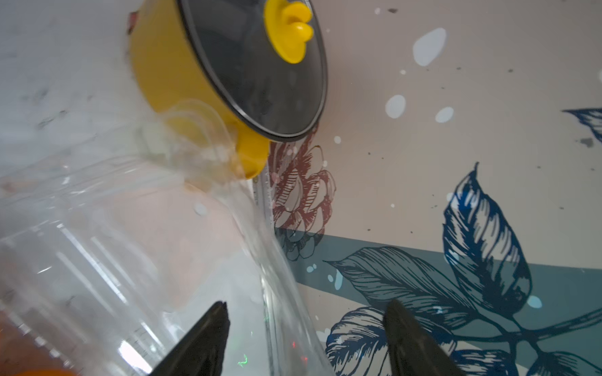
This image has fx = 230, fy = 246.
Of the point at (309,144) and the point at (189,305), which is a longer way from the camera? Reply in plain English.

The point at (309,144), it's more distant.

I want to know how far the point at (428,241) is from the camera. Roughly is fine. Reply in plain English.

Looks like 24 centimetres.

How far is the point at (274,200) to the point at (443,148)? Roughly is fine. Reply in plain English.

That's roughly 28 centimetres.

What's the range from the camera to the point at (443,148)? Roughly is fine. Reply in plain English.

The depth is 23 centimetres.

